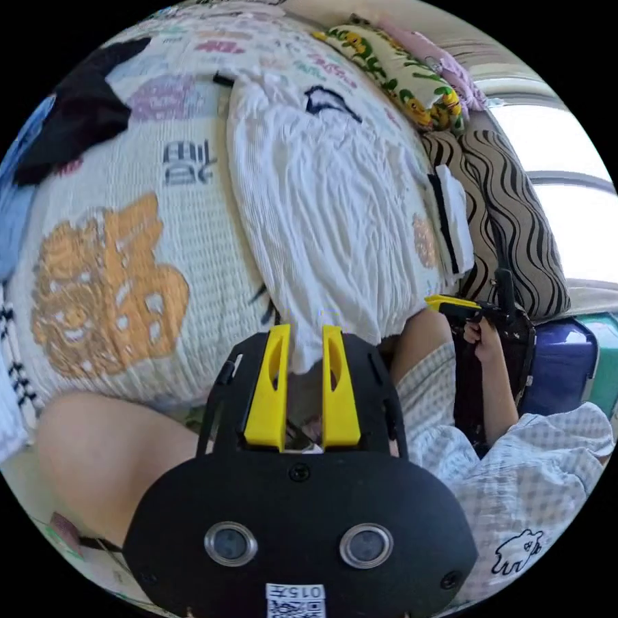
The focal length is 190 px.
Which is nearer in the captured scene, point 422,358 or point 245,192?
point 245,192

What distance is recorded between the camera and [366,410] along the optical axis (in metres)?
0.067

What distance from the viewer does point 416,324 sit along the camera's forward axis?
0.502 meters

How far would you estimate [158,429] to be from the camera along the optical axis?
140mm

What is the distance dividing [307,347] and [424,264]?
1.545 feet

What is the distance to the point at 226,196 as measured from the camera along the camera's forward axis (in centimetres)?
20.2

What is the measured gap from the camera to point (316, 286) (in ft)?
0.888

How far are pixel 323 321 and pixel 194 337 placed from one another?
0.571 ft

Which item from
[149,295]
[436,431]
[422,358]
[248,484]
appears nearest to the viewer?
[248,484]

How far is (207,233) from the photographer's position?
192mm

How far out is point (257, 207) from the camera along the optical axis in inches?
8.90

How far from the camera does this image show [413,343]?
1.568ft

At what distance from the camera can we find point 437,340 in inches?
17.60

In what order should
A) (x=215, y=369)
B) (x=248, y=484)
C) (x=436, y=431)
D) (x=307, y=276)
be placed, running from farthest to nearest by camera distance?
(x=436, y=431) → (x=307, y=276) → (x=215, y=369) → (x=248, y=484)

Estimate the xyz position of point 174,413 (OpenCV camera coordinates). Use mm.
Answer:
(-179, 136, 192)

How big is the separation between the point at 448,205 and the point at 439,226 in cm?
9.0

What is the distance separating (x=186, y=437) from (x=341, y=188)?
439mm

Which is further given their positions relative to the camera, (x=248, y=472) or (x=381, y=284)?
(x=381, y=284)

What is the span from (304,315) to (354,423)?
0.201 meters

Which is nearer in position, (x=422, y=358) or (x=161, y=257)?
(x=161, y=257)

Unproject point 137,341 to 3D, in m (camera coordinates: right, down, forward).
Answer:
(-0.181, 0.031, 0.151)

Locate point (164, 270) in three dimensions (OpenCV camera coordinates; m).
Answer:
(-0.152, -0.043, 0.167)

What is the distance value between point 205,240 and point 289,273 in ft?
0.372
